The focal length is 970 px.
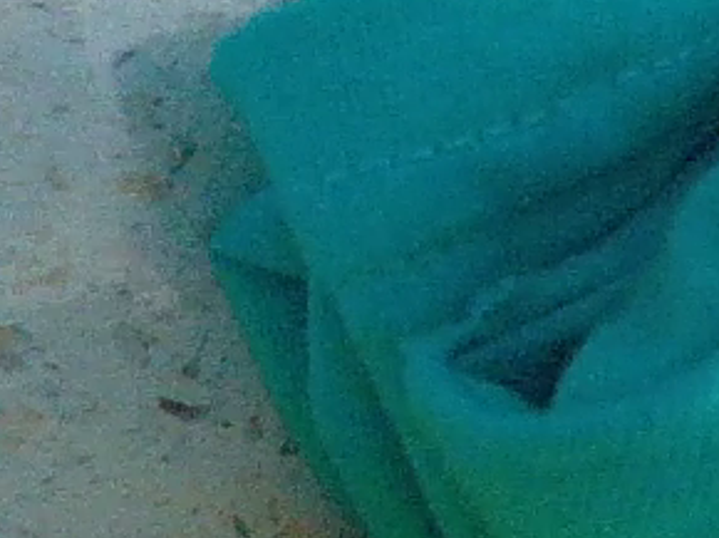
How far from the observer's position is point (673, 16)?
7.4cm

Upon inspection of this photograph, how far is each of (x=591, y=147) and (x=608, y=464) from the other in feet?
0.085

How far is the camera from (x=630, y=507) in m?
0.059

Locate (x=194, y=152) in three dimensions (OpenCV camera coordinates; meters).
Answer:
(-0.013, -0.009, 0.080)

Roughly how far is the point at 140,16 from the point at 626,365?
0.146 feet

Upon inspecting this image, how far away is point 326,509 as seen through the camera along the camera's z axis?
0.089 meters

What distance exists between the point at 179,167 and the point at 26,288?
14 mm

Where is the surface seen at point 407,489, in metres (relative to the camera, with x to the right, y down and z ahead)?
(0.004, 0.017, 0.076)

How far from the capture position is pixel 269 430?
0.086m

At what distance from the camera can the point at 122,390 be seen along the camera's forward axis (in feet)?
0.263

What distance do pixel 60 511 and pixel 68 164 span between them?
1.05 inches

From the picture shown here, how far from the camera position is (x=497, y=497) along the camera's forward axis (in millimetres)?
64

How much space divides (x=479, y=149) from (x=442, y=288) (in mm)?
11

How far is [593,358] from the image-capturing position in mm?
64

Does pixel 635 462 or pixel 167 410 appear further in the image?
pixel 167 410

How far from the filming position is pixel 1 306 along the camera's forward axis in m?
0.076

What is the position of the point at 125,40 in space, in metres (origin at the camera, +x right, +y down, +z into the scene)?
(-0.017, -0.017, 0.076)

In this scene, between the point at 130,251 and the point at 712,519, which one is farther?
the point at 130,251

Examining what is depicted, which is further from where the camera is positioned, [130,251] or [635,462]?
[130,251]

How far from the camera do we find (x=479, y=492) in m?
0.065
